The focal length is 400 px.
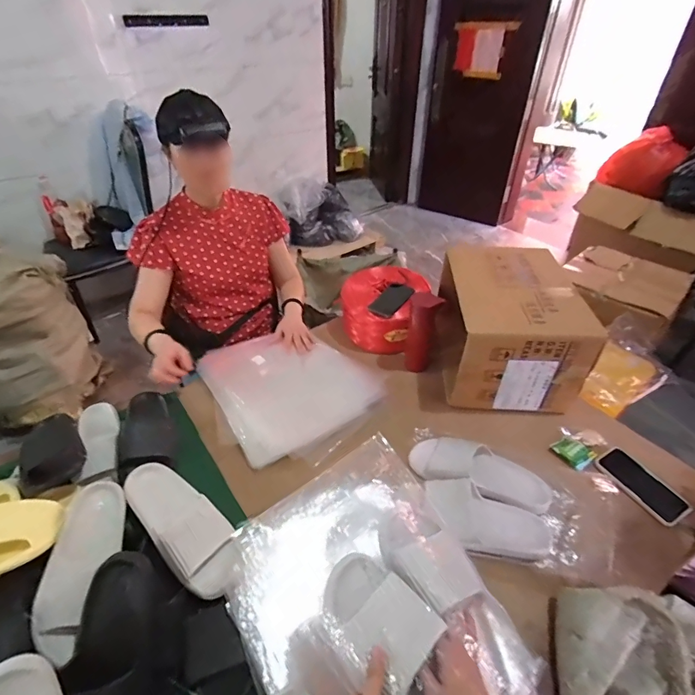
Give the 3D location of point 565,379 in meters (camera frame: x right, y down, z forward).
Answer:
(0.473, 0.069, 0.867)

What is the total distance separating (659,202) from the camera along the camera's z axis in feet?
5.764

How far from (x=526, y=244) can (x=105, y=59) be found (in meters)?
2.470

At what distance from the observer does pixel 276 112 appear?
7.494 ft

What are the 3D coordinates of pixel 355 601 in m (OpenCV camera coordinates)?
(0.011, 0.323, 0.507)

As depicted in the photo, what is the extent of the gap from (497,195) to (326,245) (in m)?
1.202

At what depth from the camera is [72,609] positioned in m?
0.569

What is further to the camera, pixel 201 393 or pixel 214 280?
pixel 214 280

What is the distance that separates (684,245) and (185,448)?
2.113 meters

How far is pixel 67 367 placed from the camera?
167.5 centimetres

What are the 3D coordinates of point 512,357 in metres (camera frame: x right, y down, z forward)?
(0.345, 0.020, 0.835)

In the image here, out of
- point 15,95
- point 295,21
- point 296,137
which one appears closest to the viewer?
point 15,95

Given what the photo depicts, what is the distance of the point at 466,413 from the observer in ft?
3.044

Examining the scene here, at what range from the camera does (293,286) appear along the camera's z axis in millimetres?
1317

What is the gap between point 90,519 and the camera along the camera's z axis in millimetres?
645

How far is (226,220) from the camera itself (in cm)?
112.5

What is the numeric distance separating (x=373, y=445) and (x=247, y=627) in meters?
0.323

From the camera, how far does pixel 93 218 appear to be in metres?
1.837

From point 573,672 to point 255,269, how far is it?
1.113m

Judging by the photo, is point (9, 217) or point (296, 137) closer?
point (9, 217)

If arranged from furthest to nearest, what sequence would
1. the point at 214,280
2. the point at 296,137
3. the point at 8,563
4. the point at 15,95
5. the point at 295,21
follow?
the point at 296,137 → the point at 295,21 → the point at 15,95 → the point at 214,280 → the point at 8,563

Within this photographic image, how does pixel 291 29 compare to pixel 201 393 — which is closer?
pixel 201 393

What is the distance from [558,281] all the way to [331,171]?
1983 millimetres
